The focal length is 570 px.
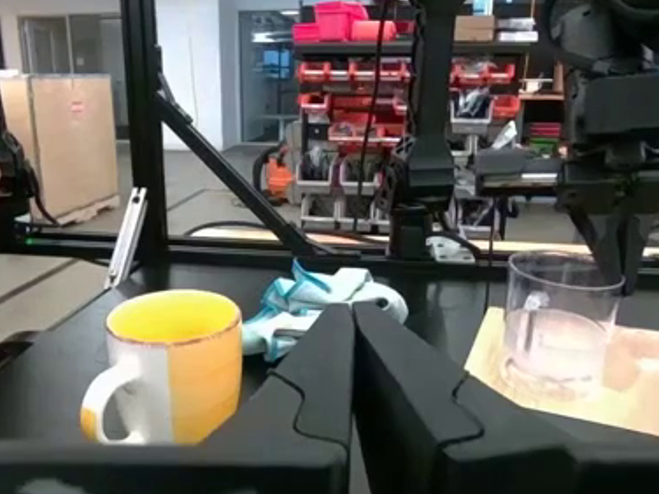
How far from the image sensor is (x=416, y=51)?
26.28 inches

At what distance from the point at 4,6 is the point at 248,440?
554.4cm

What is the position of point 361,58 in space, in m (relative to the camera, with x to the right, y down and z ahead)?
(0.125, -0.746, 2.237)

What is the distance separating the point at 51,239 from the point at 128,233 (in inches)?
7.03

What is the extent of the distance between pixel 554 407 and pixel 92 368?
1.221ft

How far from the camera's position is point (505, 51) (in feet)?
6.941

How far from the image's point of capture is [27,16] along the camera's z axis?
177.22 inches

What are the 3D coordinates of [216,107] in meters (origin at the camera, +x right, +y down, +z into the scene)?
(-1.003, -1.230, 4.930)

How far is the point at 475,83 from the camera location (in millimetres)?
2096

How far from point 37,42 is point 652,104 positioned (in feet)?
17.142

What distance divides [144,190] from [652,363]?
23.44 inches

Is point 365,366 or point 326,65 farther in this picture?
point 326,65

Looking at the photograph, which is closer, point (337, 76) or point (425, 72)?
point (425, 72)

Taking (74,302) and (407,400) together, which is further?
(74,302)

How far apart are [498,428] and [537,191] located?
1.278 feet

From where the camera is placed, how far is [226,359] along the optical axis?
351mm

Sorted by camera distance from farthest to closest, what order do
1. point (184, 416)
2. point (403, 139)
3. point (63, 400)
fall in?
1. point (403, 139)
2. point (63, 400)
3. point (184, 416)

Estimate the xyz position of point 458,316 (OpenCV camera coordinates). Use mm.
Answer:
(134, 72, 607)

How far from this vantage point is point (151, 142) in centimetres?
72.6

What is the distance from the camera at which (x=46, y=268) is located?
303.2cm

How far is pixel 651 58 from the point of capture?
0.395 m

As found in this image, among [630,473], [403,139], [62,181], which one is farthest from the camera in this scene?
[62,181]

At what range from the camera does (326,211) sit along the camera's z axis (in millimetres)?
2342
